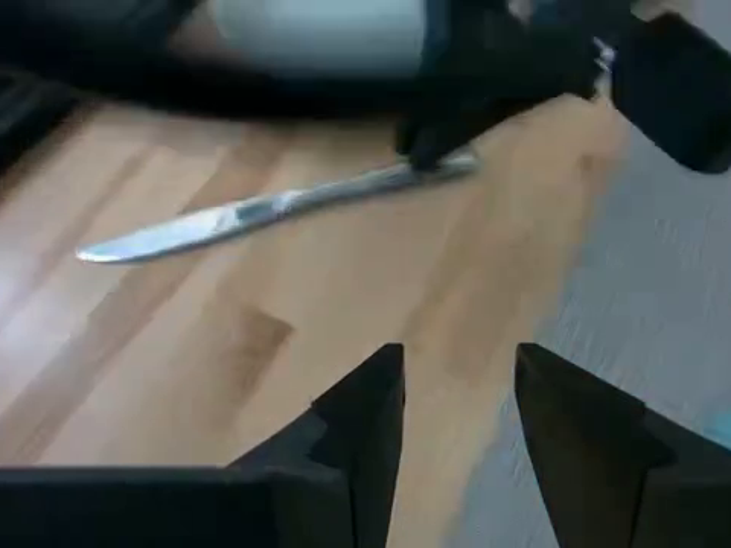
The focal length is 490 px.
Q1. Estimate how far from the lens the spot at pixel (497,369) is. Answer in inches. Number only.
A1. 8.7

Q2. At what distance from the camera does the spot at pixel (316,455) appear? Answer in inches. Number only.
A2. 2.4

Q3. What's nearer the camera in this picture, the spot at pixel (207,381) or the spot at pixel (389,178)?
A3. spot at pixel (207,381)

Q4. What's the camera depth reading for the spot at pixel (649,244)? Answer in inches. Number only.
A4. 9.7

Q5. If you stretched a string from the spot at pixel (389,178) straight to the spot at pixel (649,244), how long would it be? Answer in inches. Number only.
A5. 5.7

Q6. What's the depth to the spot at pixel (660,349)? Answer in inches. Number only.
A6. 8.6

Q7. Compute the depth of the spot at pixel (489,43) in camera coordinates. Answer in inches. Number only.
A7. 6.6

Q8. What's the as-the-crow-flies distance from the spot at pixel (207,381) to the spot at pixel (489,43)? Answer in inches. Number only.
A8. 7.2

